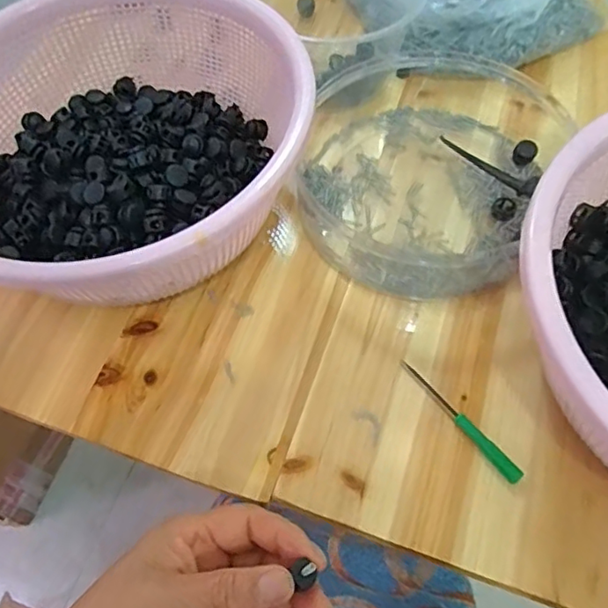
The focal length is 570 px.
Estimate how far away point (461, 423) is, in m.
0.346
